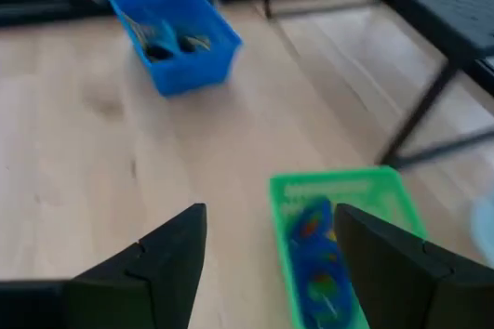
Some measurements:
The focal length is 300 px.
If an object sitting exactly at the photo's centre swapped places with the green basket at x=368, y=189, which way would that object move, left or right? right
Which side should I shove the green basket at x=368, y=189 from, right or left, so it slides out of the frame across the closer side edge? left
